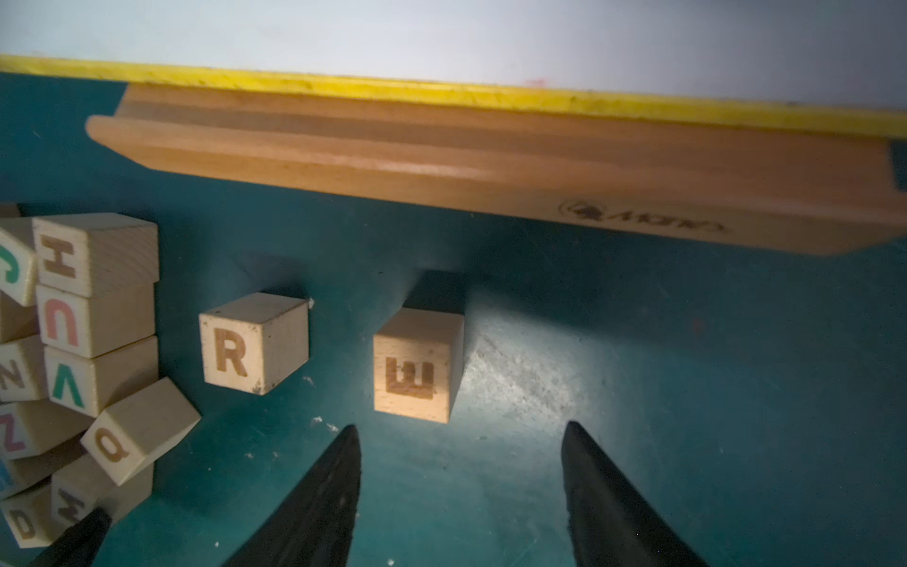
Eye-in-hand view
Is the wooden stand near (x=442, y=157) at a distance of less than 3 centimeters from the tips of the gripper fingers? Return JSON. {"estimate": false}
